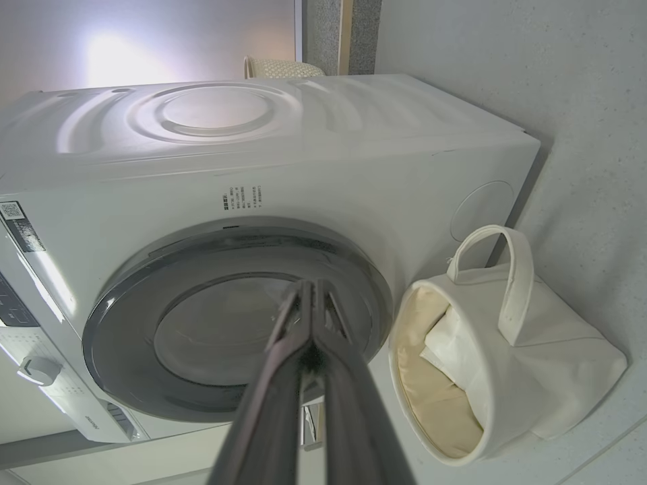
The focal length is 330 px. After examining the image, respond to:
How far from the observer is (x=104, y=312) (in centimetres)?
35.4

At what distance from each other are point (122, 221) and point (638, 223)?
0.511 m

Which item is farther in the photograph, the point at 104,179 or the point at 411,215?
the point at 411,215

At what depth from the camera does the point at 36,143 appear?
0.372 metres

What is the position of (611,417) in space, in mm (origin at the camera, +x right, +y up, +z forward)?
(326, -198, 371)

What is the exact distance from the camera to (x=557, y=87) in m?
0.386

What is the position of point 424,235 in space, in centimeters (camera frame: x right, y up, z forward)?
(12.9, 0.9, 43.4)

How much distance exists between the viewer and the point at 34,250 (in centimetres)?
32.2

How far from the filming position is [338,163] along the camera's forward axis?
0.354 metres

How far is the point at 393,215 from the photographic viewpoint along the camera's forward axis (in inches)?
15.91

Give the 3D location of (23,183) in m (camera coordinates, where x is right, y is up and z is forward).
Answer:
(-0.285, 0.056, 0.298)

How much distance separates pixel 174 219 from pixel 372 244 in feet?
0.775

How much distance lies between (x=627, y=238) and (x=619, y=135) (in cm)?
10.4

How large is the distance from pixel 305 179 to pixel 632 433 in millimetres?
448

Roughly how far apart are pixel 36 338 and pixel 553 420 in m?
0.626

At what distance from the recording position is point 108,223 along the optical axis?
0.325 m

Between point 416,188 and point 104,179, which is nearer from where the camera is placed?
point 104,179

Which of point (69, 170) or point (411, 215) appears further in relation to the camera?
point (411, 215)

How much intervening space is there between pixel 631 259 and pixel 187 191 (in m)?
0.453

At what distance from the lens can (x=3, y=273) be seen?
333 mm

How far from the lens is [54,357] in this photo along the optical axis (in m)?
0.428
